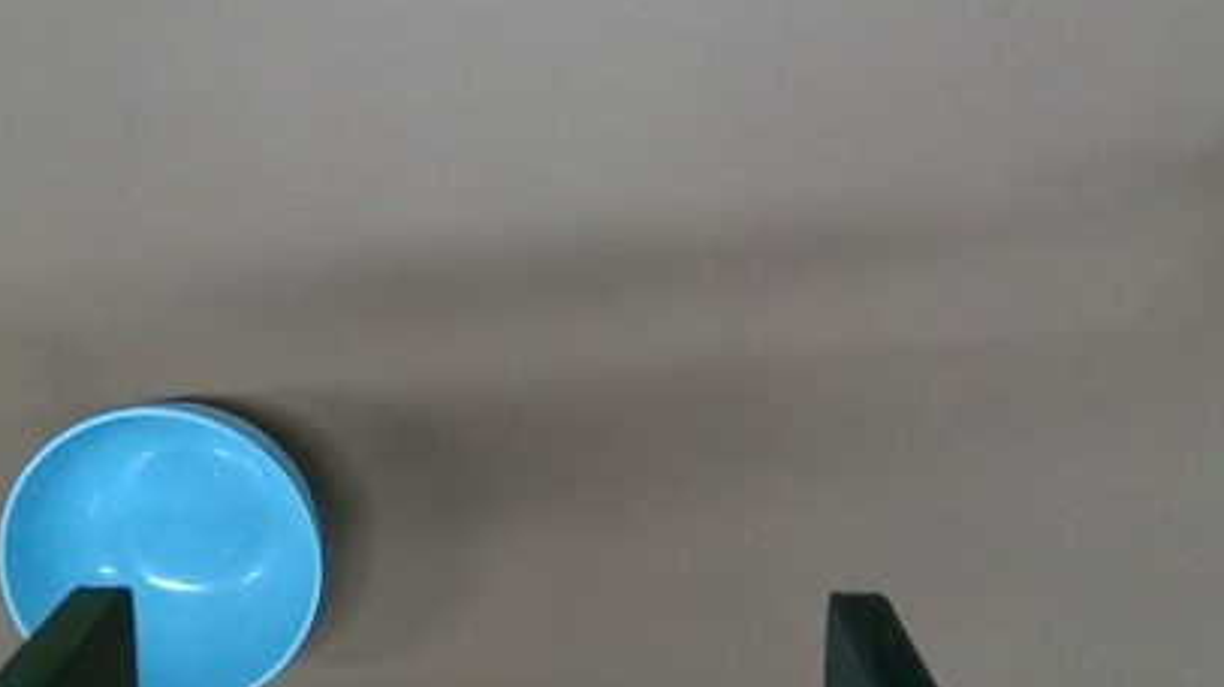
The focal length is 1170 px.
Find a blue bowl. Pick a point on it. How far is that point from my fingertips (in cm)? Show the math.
Where the fingertips would meet: pixel (487, 617), depth ≈ 16.4 cm
Blue bowl: pixel (176, 540), depth ≈ 52.8 cm
Ahead = object depth - fingertip depth = 52.8 - 16.4 = 36.4 cm
Right of the fingertips ≈ -16.4 cm
Down from the fingertips ≈ 10.3 cm
Distance = sqrt(ahead^2 + right^2 + down^2) = sqrt(36.4^2 + (-16.4)^2 + 10.3^2) = 41.2 cm
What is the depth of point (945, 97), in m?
0.507
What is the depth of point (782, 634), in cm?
54.4
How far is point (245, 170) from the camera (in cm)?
51.7
